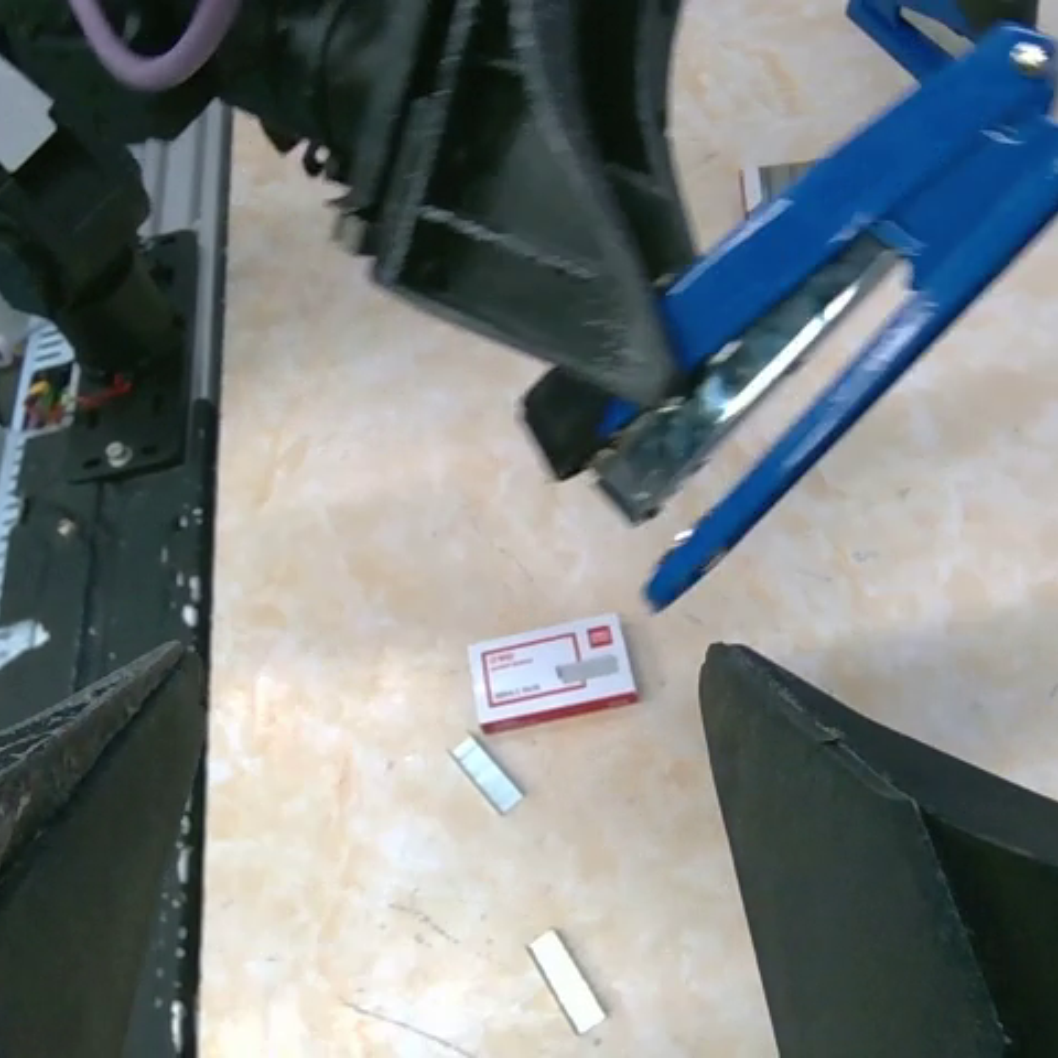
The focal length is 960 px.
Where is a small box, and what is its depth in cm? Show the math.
Position in the image: (554, 673)
Edges: (474, 690), (629, 656)
Apparent size = √((629 - 474)² + (690 - 656)²) = 159 px
True size ≈ 6.9 cm
Distance = focal length · true size / apparent size = 960 · 6.9 / 159 = 41.7 cm
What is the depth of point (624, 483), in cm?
24.6
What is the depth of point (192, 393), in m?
0.56
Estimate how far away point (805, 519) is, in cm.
43.9
